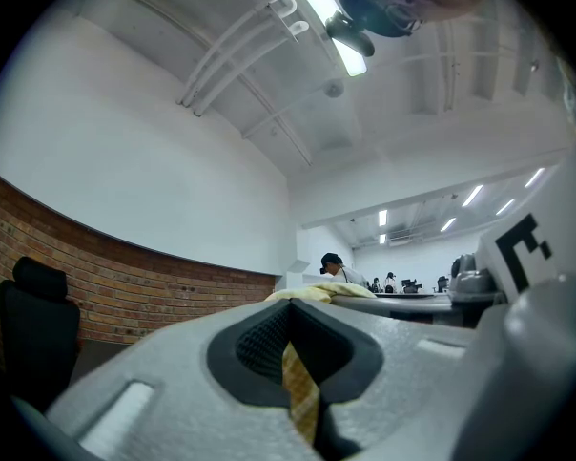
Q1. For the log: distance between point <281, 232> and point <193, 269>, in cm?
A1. Roughly 128.8 centimetres.

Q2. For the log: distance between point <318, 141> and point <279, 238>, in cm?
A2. Roughly 162.9 centimetres.

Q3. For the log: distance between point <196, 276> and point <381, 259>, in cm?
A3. Roughly 676.1 centimetres.

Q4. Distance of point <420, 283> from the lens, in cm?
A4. The depth is 443.2 centimetres.

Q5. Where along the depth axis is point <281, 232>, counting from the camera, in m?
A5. 2.104 metres.

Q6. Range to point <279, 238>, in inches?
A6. Its depth is about 80.3 inches.

